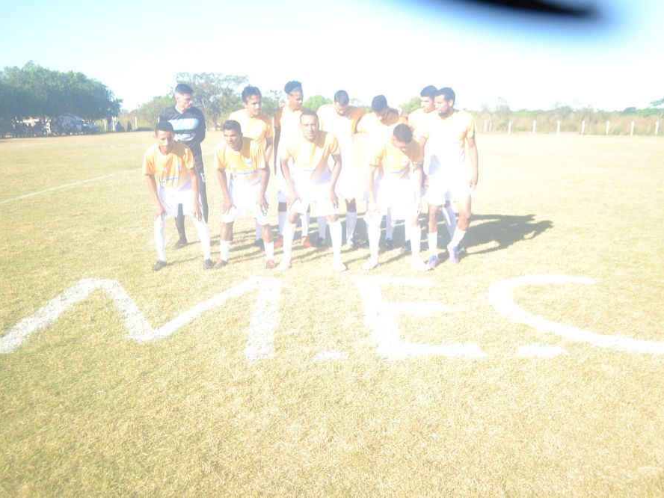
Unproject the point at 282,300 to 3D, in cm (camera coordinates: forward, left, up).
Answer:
(480, 53, -55)

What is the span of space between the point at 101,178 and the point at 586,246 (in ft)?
44.3

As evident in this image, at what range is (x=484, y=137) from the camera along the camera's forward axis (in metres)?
48.4

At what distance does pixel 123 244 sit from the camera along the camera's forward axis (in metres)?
6.94

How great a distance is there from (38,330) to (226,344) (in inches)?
70.7

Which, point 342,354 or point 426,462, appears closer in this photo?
point 426,462

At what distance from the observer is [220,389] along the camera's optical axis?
3221 mm

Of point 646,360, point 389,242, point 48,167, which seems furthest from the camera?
point 48,167

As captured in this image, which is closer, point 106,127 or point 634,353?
point 634,353

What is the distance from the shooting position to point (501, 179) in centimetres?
1451

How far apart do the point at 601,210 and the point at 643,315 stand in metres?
5.96

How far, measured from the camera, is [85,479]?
242cm

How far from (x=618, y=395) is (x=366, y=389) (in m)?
1.74

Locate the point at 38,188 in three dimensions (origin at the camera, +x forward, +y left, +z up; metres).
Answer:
(11.99, 7.88, 1.62)

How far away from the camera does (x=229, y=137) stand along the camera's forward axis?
5.46 metres

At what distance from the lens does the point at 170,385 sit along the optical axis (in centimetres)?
326

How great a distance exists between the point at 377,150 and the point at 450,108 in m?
1.10

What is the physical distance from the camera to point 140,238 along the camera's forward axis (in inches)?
286

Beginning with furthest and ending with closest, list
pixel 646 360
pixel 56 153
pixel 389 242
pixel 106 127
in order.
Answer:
pixel 106 127
pixel 56 153
pixel 389 242
pixel 646 360

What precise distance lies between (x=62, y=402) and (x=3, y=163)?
18992mm

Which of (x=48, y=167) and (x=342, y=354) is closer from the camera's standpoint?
(x=342, y=354)

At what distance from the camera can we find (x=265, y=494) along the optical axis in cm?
234

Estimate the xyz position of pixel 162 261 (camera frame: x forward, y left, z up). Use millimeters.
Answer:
(5901, 2228, -162)
